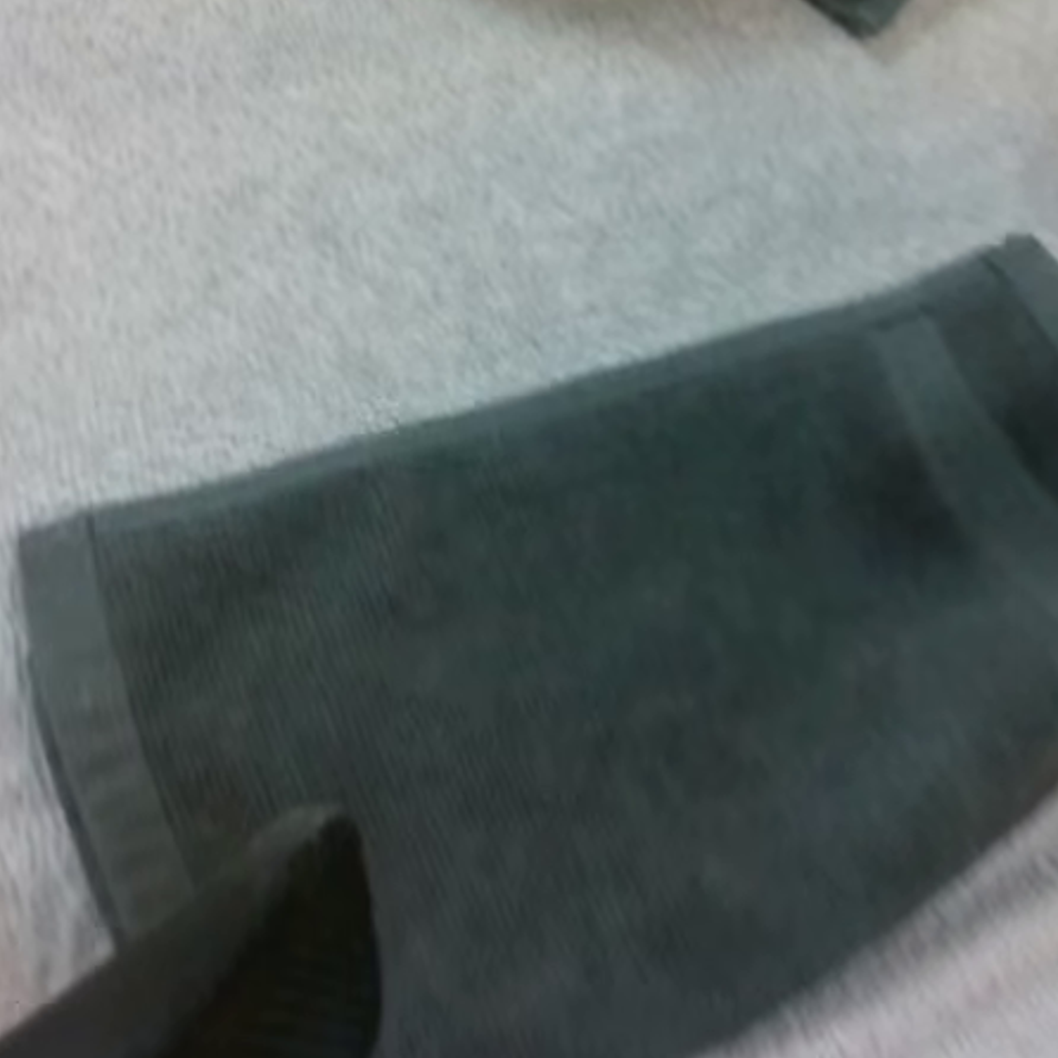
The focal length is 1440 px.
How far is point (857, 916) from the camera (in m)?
0.337
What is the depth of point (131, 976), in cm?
7.5
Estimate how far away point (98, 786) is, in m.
0.282
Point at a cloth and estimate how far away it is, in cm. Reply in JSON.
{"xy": [672, 663], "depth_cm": 32.9}
